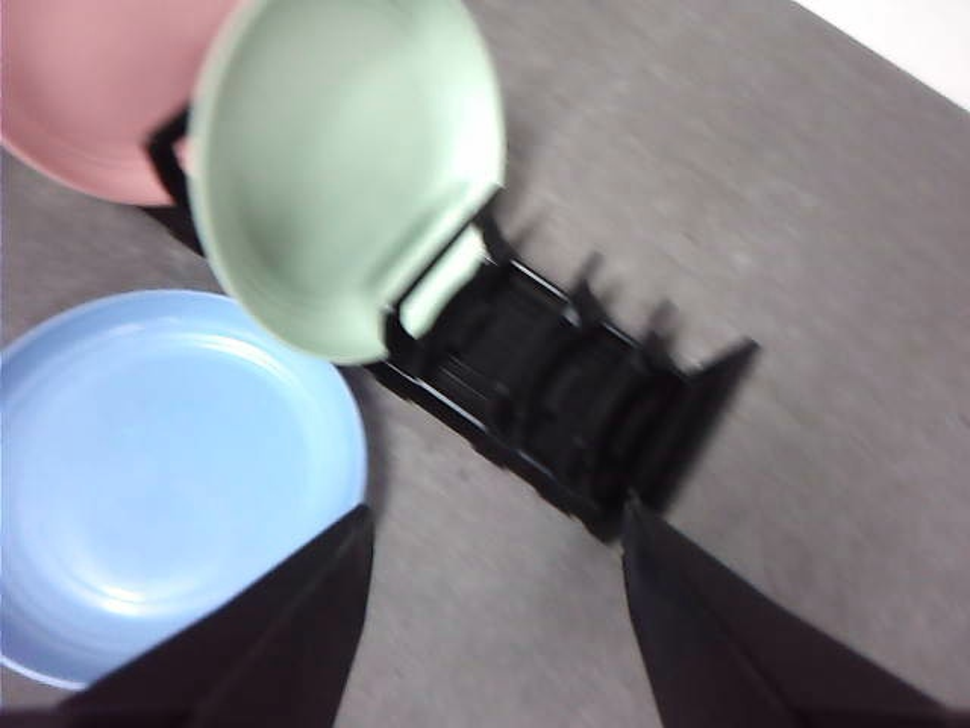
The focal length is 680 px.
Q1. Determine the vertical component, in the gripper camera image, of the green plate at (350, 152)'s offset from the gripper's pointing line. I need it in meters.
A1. 0.044 m up

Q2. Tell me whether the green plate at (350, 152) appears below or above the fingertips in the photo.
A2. above

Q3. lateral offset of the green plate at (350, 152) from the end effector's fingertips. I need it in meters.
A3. 0.078 m to the left

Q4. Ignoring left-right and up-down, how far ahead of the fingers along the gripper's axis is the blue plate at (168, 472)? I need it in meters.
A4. approximately 0.213 m

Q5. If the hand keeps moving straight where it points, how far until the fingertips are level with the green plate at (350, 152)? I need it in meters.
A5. approximately 0.277 m

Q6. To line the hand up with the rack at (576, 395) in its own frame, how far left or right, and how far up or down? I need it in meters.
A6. 0.048 m to the right / 0.096 m down

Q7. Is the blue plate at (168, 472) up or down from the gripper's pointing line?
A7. down

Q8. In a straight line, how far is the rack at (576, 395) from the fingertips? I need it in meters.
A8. approximately 0.294 m

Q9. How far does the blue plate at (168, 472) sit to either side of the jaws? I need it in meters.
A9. 0.173 m to the left

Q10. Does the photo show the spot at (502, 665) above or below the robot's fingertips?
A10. below

